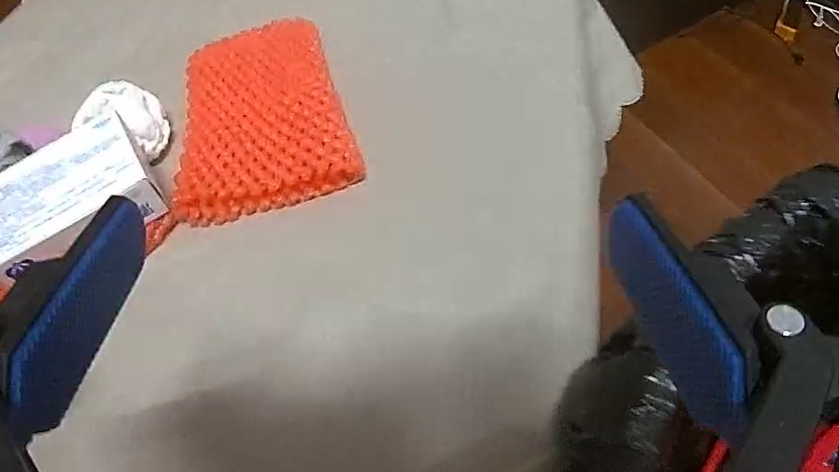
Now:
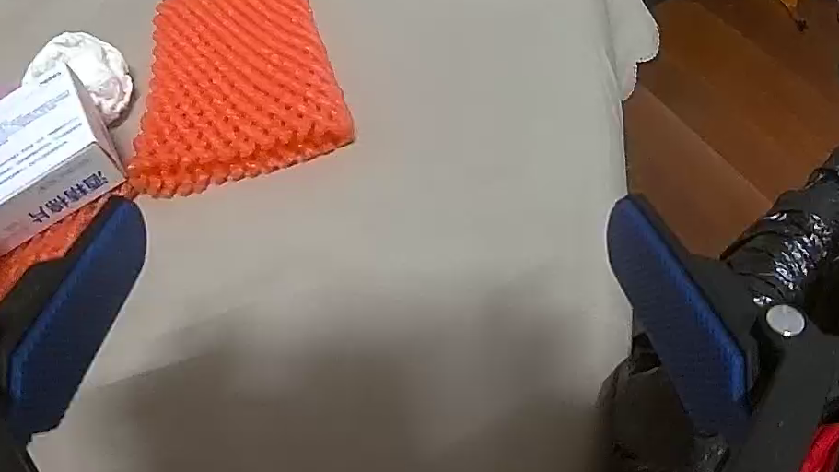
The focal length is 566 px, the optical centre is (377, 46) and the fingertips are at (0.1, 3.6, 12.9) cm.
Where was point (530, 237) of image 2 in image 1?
[513, 266]
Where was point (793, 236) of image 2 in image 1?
[728, 255]
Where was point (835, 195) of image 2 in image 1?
[771, 221]
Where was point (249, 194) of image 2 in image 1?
[275, 225]
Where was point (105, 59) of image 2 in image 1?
[145, 105]
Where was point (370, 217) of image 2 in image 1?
[378, 243]
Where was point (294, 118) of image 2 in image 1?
[313, 159]
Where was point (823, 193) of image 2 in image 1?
[761, 219]
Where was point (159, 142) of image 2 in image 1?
[198, 178]
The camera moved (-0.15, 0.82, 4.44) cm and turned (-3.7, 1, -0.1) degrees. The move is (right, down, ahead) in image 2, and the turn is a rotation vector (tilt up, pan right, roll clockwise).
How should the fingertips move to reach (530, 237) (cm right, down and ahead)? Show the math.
Same point in image 1: (513, 266)
Lens distortion: large, but it has little effect on this depth
Without the rotation = (513, 266) rotated by (3.7, -1, 0.1) degrees = (499, 224)
Parallax in x = 499 − 530 = -31 px
Pixels from centre = 499 − 377 = 122 px
Depth = (focal length × move right − pixels from centre × move ahead) / parallax = (566 × (-0.15) − 122 × 4.44) / (-31) = (-84.9 − 541.68) / (-31) = -626.58 / (-31) = 20.2 cm
Right of the camera ≈ 5.8 cm
Down from the camera ≈ 7.3 cm
Offset = (right, down, depth) − fingertips = (5.8, 7.3, 20.2) − (0.1, 3.6, 12.9) = (5.7, 3.7, 7.3) cm
Between the fingers? no
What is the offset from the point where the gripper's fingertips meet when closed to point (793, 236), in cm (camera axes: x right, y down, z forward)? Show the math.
Same point in image 1: (728, 255)
Lens distortion: too large to triangulate
Depth by eye ≈ 13.6 cm
Right of the camera ≈ 13.2 cm
Down from the camera ≈ 6.0 cm
Offset = (right, down, depth) − fingertips = (13.2, 6.0, 13.6) − (0.1, 3.6, 12.9) = (13.1, 2.4, 0.7) cm
Between the fingers? no
